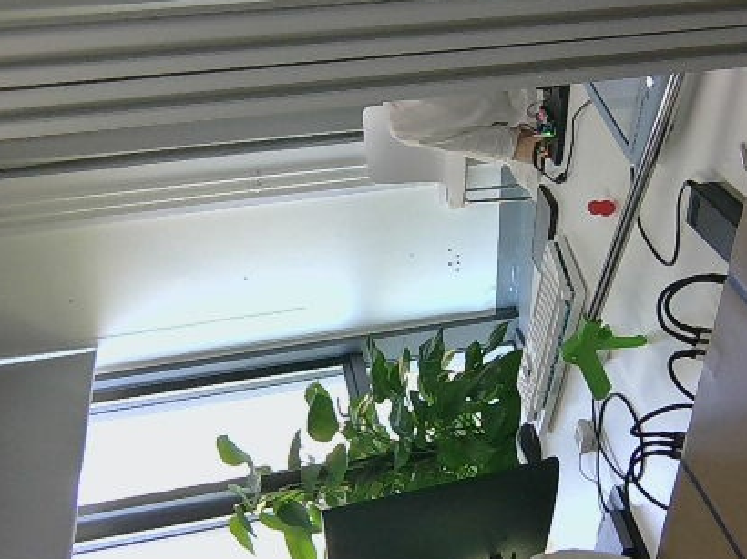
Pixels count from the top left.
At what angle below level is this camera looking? About 6 degrees
